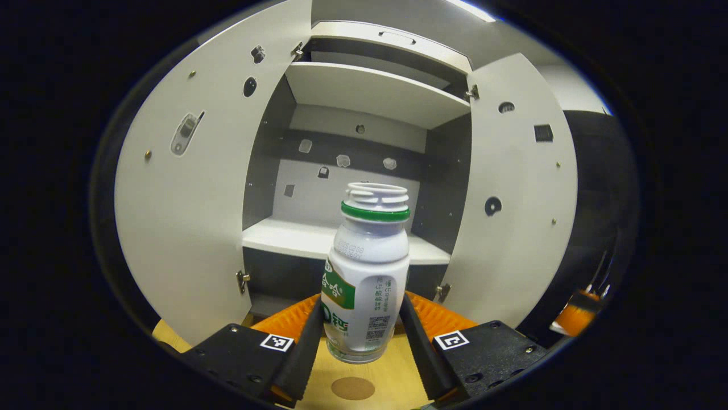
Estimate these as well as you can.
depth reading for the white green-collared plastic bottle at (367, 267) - 86 mm
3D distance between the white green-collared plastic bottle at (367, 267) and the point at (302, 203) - 546 mm
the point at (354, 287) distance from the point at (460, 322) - 72 mm
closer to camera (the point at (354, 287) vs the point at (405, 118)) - the point at (354, 287)
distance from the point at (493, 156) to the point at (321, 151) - 511 mm
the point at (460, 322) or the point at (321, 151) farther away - the point at (321, 151)
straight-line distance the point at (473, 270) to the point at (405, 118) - 577 mm
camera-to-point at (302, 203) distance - 590 mm
